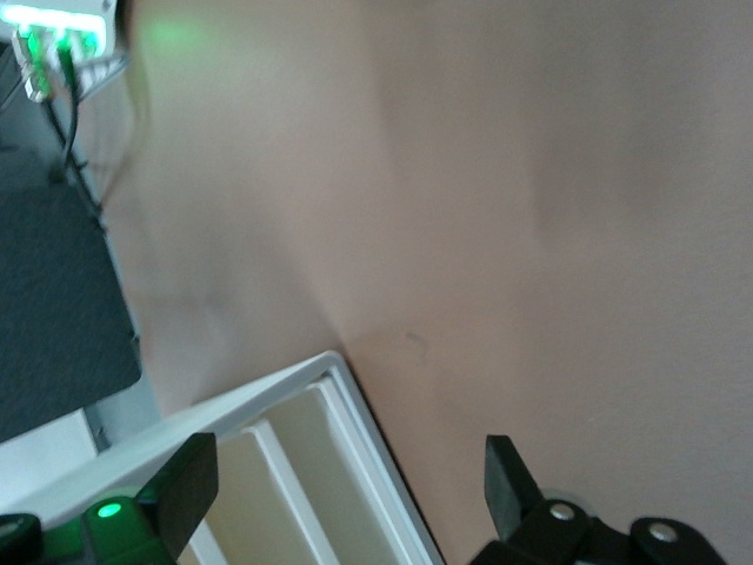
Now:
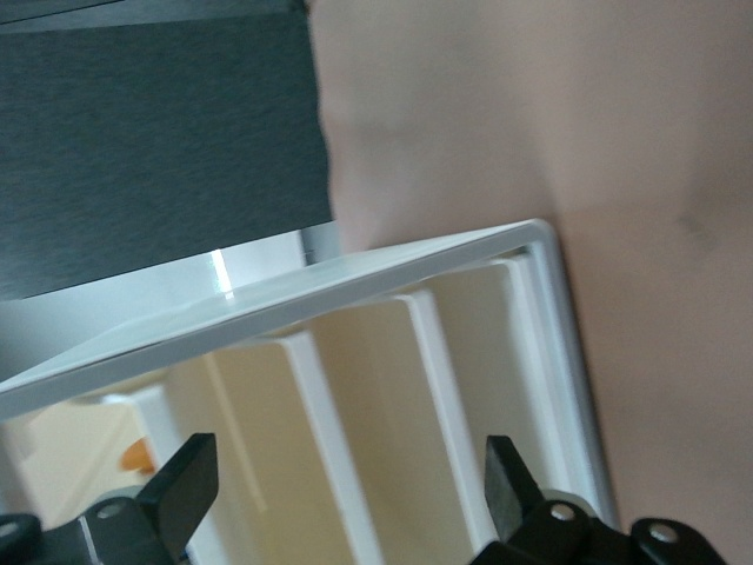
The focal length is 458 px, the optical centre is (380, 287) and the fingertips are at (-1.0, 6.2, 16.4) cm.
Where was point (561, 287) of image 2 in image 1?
[358, 395]
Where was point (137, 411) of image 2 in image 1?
out of view
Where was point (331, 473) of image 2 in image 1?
out of view
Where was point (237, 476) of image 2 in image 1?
out of view
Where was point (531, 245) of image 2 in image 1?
[330, 369]
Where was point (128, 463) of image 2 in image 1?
out of view
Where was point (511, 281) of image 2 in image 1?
[324, 399]
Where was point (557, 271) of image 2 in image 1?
[351, 384]
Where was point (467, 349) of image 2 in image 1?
[305, 460]
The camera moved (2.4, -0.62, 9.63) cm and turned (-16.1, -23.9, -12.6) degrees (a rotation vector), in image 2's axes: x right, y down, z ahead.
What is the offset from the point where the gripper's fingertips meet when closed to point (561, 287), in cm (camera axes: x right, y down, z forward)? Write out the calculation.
Same point in image 1: (358, 395)
Lens distortion: small, but the parallax is too slight for a reliable depth
Depth by eye ≈ 26.3 cm
Right of the camera = (x − centre x) × depth ÷ focal length = (561 − 380) × 26.3 ÷ 458 = 10.4 cm
Down from the camera = (y − centre y) × depth ÷ focal length = (287 − 287) × 26.3 ÷ 458 = 0.0 cm
From the fingertips = (right, down, depth) − fingertips = (10.4, 0.0, 26.3) − (-1.0, 6.2, 16.4) = (11.4, -6.2, 9.9) cm
Would the fingertips close on that exact spot? no
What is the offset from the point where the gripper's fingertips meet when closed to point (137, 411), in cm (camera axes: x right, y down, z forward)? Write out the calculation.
Same point in image 1: out of view, so can't triangulate
Depth by eye ≈ 18.4 cm
Right of the camera = (x − centre x) × depth ÷ focal length = (137 − 380) × 18.4 ÷ 458 = -9.8 cm
Down from the camera = (y − centre y) × depth ÷ focal length = (411 − 287) × 18.4 ÷ 458 = 5.0 cm
From the fingertips = (right, down, depth) − fingertips = (-9.8, 5.0, 18.4) − (-1.0, 6.2, 16.4) = (-8.8, -1.2, 2.0) cm
Would the fingertips close on that exact spot? no
